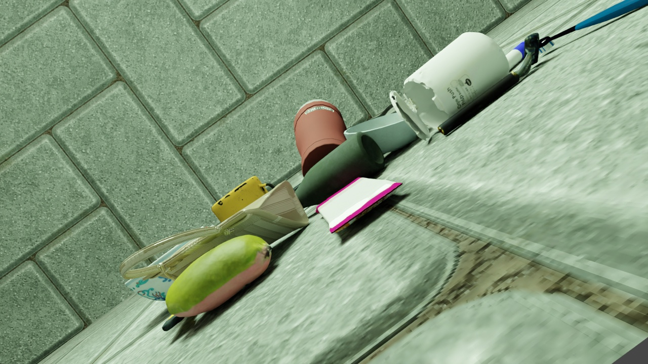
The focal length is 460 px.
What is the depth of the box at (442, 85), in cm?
53.7
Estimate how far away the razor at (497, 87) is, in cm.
49.3
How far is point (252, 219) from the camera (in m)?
0.492
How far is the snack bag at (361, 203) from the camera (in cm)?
45.9
